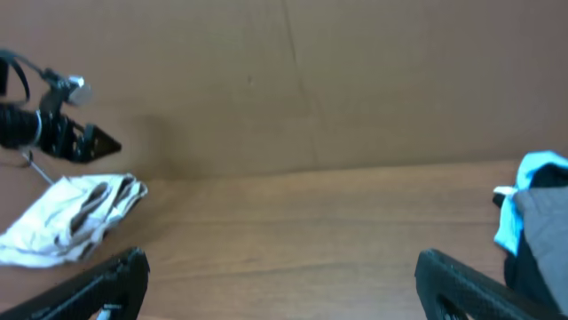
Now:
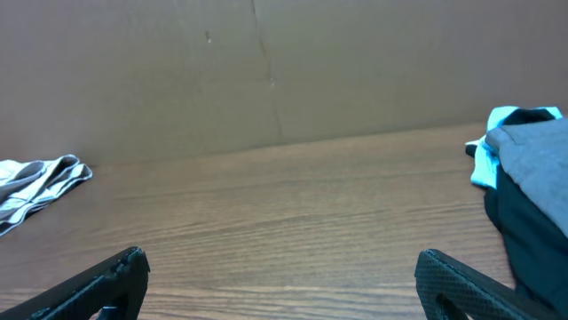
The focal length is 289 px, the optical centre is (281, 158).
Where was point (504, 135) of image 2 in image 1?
[530, 202]
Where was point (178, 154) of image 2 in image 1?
[222, 174]
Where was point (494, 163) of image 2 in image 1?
[518, 224]
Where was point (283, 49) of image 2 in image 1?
[322, 91]
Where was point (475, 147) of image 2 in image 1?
[502, 197]
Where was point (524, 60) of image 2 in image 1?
[564, 104]
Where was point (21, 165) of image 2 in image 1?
[91, 185]
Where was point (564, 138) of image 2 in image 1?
out of view
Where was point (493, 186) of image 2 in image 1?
[514, 252]
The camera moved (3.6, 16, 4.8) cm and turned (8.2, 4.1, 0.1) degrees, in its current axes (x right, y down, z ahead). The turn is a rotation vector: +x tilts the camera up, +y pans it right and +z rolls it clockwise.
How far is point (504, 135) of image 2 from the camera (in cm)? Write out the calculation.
In image 1: (530, 202)
Lens distortion: small
Corrected for the turn = (530, 202) rotated by (-8.2, -4.1, -0.1) degrees = (503, 241)
Disparity in y = 241 - 135 = 106 px
Pixels from centre = 241 - 158 = 83 px
Depth = (focal length * move down - pixels from centre * move ahead) / disparity = (289 * 16 - 83 * 4.8) / 106 = (4624 - 398.4) / 106 = 4225.6 / 106 = 39.9 cm
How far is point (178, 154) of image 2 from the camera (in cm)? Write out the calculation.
In image 1: (222, 174)
Lens distortion: small
Corrected for the turn = (222, 174) rotated by (-8.2, -4.1, -0.1) degrees = (199, 217)
Disparity in y = 217 - 154 = 63 px
Pixels from centre = 217 - 158 = 59 px
Depth = (focal length * move down - pixels from centre * move ahead) / disparity = (289 * 16 - 59 * 4.8) / 63 = (4624 - 283.2) / 63 = 4340.8 / 63 = 68.9 cm
